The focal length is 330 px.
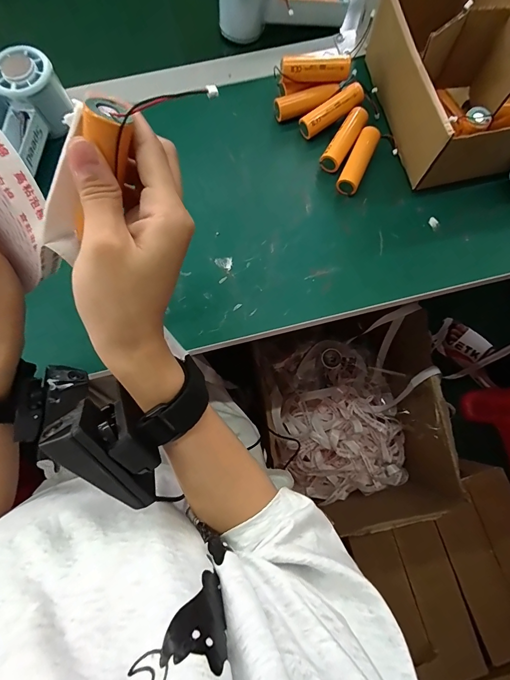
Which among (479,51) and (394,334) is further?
(394,334)

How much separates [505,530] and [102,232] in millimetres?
1043

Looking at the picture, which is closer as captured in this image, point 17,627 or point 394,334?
point 17,627

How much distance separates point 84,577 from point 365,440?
74.3 centimetres

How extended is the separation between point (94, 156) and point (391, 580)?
99.0cm

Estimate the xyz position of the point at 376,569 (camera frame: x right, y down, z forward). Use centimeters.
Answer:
(29.2, 55.2, 80.0)

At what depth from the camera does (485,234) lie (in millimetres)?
348

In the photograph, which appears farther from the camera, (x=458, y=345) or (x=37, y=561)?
(x=458, y=345)

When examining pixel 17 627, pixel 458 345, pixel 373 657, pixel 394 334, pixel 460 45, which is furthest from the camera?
pixel 458 345

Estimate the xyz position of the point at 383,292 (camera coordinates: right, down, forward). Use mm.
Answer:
(128, -47, 332)

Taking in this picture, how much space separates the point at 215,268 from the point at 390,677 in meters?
0.324

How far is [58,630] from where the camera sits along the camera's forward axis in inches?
6.38

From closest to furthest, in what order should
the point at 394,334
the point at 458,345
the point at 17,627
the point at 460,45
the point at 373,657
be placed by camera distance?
the point at 17,627, the point at 373,657, the point at 460,45, the point at 394,334, the point at 458,345

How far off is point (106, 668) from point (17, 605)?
2.50 inches

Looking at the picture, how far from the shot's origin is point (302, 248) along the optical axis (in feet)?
1.132

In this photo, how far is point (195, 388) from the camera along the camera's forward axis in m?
0.201

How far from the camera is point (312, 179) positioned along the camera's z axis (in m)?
0.366

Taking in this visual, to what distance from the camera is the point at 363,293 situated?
331mm

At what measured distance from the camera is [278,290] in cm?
33.6

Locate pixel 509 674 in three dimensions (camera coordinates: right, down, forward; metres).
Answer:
(0.558, 0.731, 0.730)

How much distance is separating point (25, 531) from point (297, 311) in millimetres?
267

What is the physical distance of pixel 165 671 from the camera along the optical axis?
142mm

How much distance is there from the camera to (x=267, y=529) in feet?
0.779
